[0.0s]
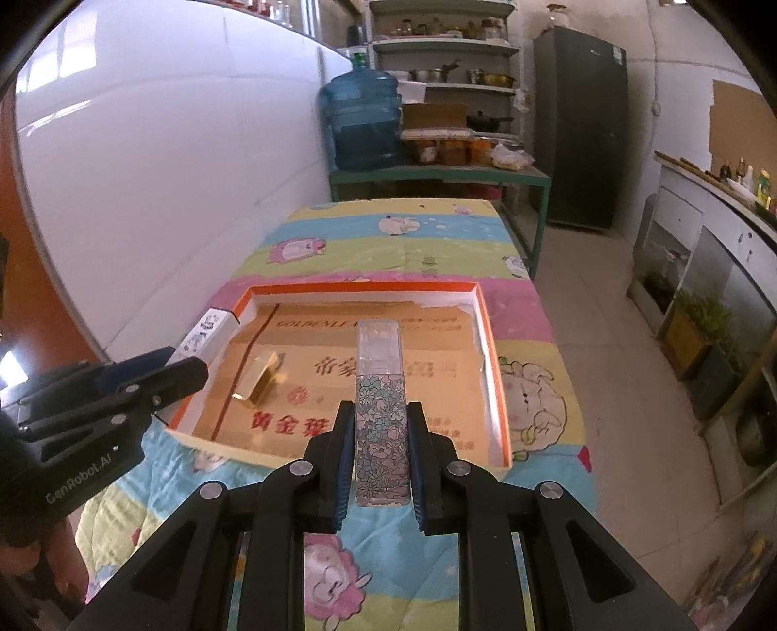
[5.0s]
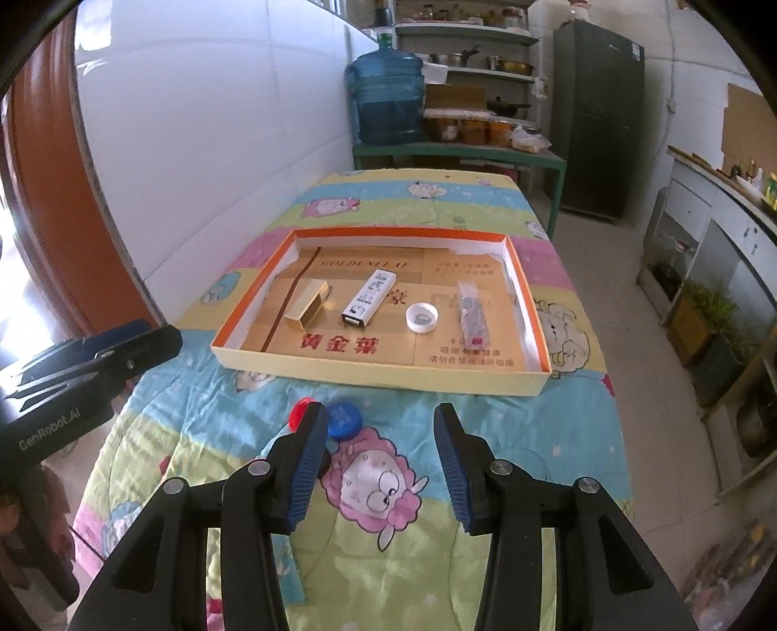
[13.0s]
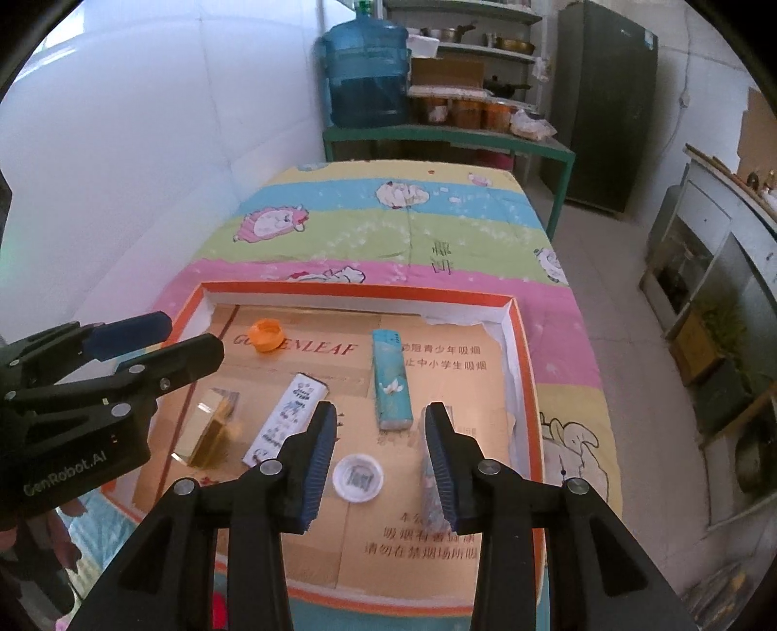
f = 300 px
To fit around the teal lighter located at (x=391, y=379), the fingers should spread 0.9 inches.
